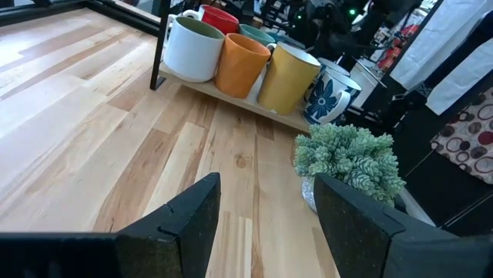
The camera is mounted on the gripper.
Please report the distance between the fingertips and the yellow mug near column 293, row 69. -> about 14.8 in
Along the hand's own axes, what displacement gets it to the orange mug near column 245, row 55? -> left: 0.6 in; up: 1.9 in; forward: 14.2 in
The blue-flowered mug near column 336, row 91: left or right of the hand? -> right
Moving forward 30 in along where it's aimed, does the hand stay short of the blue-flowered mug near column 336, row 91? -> no
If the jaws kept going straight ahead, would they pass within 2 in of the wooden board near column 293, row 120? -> no
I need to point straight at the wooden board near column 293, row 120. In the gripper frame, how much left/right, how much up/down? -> right: 3.3 in; down: 3.2 in
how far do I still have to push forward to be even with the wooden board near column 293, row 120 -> about 16.1 in
